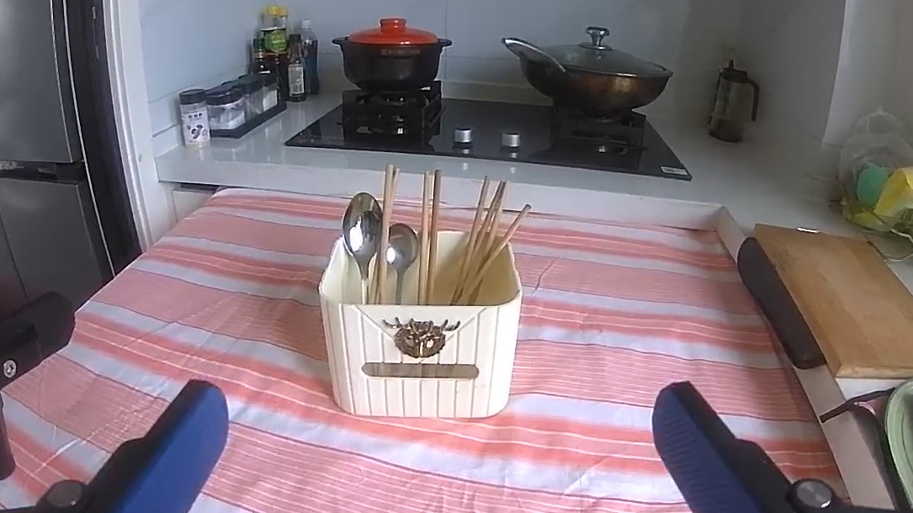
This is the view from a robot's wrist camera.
How wide should I open the fingers to get around the red-lidded pot at (393,56), in centimetres?
=> 20.3 cm
Between the wooden cutting board at (869,325) and the fridge at (51,245), how far is it, in centimetres?
=> 153.1 cm
